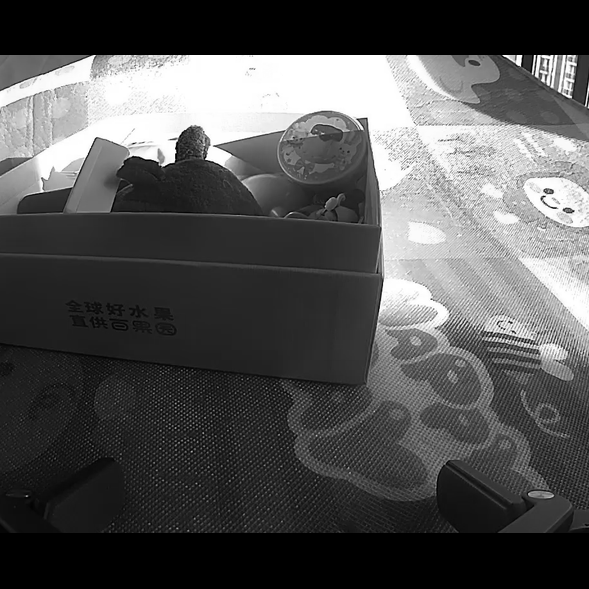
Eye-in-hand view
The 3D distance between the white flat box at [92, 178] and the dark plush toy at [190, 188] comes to 0.042 m.
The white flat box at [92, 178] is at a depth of 0.180 m.
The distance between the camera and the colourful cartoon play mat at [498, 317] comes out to 0.238 m.
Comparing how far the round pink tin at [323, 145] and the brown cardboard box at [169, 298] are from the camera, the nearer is the brown cardboard box.
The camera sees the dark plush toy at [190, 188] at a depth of 0.194 m.
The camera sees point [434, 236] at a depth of 0.314 m.
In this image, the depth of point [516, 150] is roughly 0.410 m.
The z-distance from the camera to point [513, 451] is 0.162 m.
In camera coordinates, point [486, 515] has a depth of 0.095 m.
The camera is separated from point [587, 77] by 2.320 m.
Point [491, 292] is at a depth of 0.259 m.
